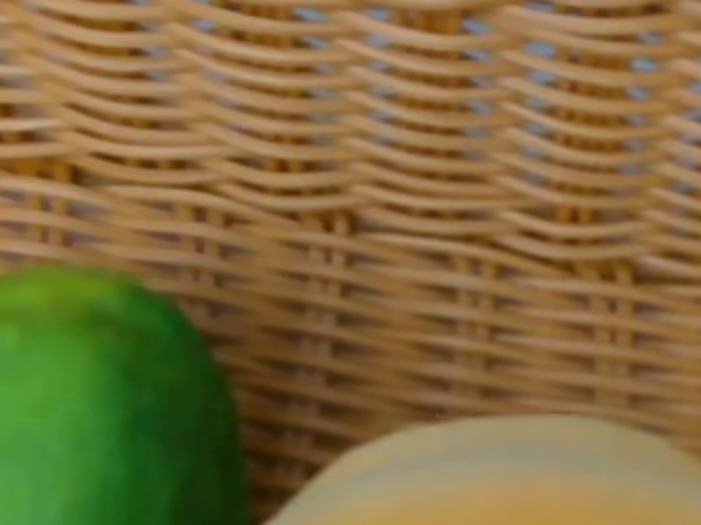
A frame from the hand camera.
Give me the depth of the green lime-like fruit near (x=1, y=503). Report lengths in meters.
0.150 metres.
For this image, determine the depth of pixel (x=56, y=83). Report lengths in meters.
0.219 metres.
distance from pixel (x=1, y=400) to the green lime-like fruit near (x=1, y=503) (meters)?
0.013 metres.
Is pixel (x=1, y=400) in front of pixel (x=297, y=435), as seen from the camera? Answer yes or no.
Yes.
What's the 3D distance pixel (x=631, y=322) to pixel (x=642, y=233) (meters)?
0.016 metres.
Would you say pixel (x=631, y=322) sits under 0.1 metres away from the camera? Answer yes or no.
No.
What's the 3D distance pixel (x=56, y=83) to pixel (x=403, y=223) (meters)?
0.063 metres.
